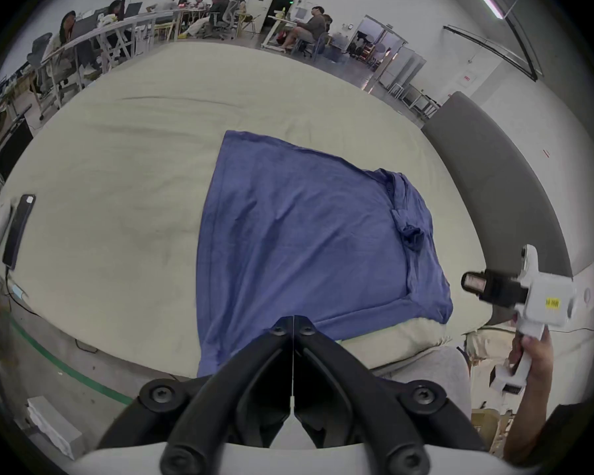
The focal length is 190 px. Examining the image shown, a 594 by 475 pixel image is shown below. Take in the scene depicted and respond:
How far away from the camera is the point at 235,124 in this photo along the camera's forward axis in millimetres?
361

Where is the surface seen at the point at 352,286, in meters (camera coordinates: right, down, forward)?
(0.091, 0.080, 0.294)

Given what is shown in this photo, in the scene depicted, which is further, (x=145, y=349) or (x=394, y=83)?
(x=394, y=83)

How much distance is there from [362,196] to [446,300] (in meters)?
0.357

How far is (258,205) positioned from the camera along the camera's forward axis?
11.58 inches

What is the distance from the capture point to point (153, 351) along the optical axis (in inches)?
6.09

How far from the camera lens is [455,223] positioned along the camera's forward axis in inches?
24.29

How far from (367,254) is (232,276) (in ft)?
0.781

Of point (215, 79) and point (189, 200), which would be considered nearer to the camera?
point (189, 200)

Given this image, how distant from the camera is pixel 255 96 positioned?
44.4 cm

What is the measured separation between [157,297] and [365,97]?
51.08 inches

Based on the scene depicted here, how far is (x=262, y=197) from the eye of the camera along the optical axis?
0.304 metres

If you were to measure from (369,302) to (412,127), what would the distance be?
133.2 cm

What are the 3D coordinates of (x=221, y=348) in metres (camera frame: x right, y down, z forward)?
(-0.090, 0.134, 0.189)

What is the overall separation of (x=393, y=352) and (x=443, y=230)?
48.0 cm

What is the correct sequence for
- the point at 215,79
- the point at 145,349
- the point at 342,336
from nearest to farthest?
the point at 145,349, the point at 342,336, the point at 215,79

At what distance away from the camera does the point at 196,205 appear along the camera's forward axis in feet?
0.837

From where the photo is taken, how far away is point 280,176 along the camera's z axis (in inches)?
13.32

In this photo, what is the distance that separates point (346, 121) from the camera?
57.2cm

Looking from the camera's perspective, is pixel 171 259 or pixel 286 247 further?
pixel 286 247

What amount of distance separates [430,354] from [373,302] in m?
0.197

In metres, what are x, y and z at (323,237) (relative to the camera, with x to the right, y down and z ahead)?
(0.044, -0.001, 0.313)

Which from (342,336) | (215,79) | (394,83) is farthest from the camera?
(394,83)
